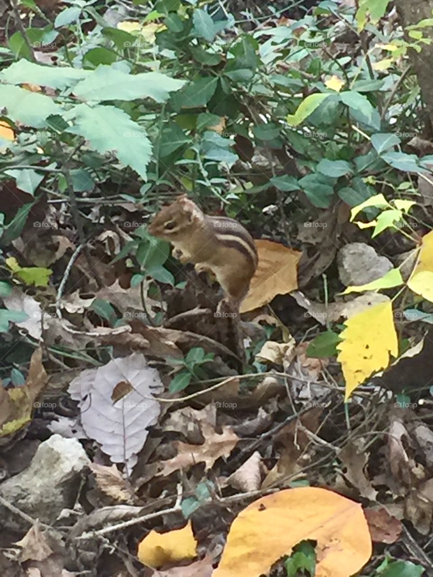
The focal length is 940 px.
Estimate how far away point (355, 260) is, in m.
1.05
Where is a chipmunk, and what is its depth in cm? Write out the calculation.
Position in the image: (209, 245)
Edges: (162, 208), (250, 278)
Apparent size = √((250 − 162)² + (278 − 208)²) = 112 px
Real size ≈ 11.6 cm
Depth = focal length × real size ÷ apparent size = 940 × 11.6 ÷ 112 = 97.4 cm
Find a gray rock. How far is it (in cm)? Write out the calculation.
Position in the image: (361, 264)
Edges: (337, 263), (393, 267)
Apparent size = √((393 − 337)² + (267 − 263)²) = 56 px
Real size ≈ 6.2 cm
Depth = focal length × real size ÷ apparent size = 940 × 6.2 ÷ 56 = 104.1 cm
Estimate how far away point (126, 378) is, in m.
0.96
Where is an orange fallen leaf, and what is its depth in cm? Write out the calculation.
Position in the image: (272, 274)
Edges: (245, 312), (287, 246)
Apparent size = √((287 − 245)² + (312 − 246)²) = 78 px
Real size ≈ 8.7 cm
Depth = focal length × real size ÷ apparent size = 940 × 8.7 ÷ 78 = 104.8 cm
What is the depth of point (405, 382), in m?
0.89
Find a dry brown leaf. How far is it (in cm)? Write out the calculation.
Position in the image: (202, 451)
Edges: (158, 473), (236, 434)
Apparent size = √((236 − 158)² + (473 − 434)²) = 87 px
Real size ≈ 8.1 cm
Depth = focal length × real size ÷ apparent size = 940 × 8.1 ÷ 87 = 87.5 cm
